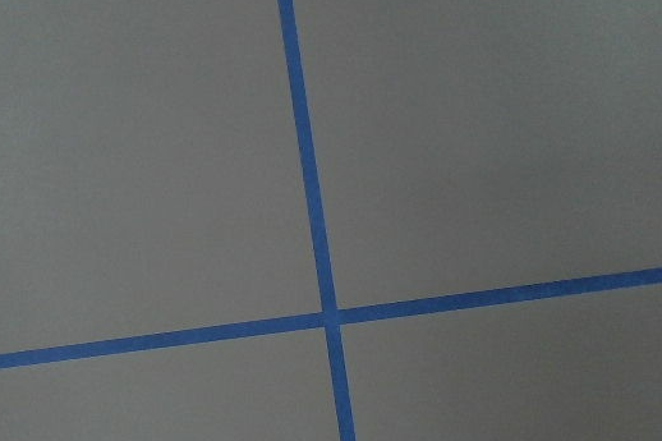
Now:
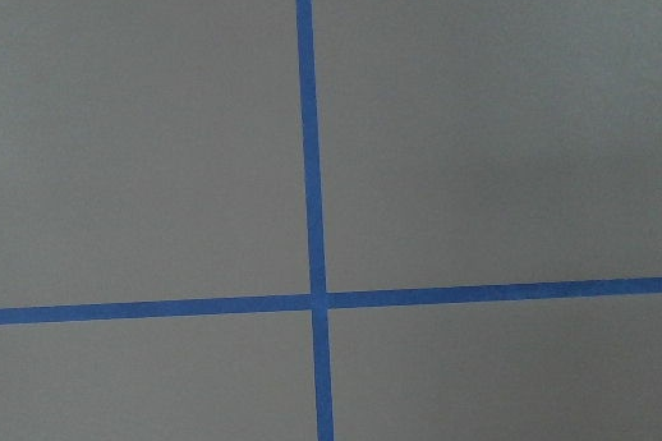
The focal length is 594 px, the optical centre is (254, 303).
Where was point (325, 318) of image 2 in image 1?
[338, 334]
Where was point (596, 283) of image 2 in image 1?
[599, 278]
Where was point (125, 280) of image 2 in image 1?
[148, 314]
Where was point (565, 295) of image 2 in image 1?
[570, 293]
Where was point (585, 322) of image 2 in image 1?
[593, 318]
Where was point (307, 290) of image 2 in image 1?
[318, 309]
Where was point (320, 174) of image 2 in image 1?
[321, 199]
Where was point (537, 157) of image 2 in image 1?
[529, 163]
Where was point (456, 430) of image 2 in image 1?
[475, 432]
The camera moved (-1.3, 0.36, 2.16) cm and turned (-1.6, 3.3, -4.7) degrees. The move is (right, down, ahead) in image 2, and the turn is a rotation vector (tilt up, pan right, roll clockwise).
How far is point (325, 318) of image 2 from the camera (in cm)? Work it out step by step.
In image 1: (338, 334)
Lens distortion: small
With the camera's turn undone = (338, 334) rotated by (1.6, -3.3, 4.7) degrees = (301, 323)
Disparity in x = 301 - 325 = -24 px
Pixels from centre = 301 - 254 = 47 px
Depth = (focal length · move right - pixels from centre · move ahead) / disparity = (594 · (-1.3) - 47 · 2.16) / (-24) = (-772.2 - 101.52) / (-24) = -873.72 / (-24) = 36.4 cm
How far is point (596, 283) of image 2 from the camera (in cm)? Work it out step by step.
In image 1: (599, 278)
Lens distortion: small
With the camera's turn undone = (599, 278) rotated by (1.6, -3.3, 4.7) degrees = (557, 289)
Disparity in x = 557 - 596 = -39 px
Pixels from centre = 557 - 254 = 303 px
Depth = (focal length · move right - pixels from centre · move ahead) / disparity = (594 · (-1.3) - 303 · 2.16) / (-39) = (-772.2 - 654.48) / (-39) = -1426.68 / (-39) = 36.6 cm
